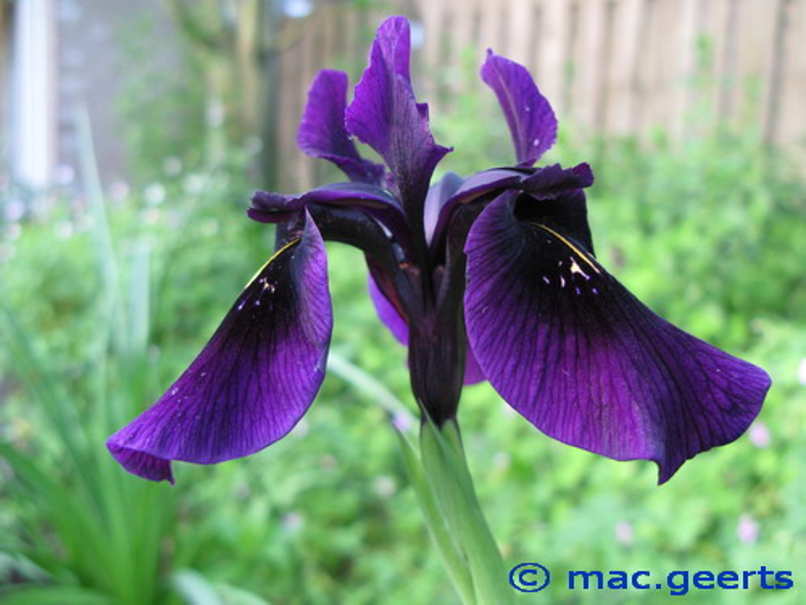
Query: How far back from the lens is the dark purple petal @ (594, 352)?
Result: 140 mm.
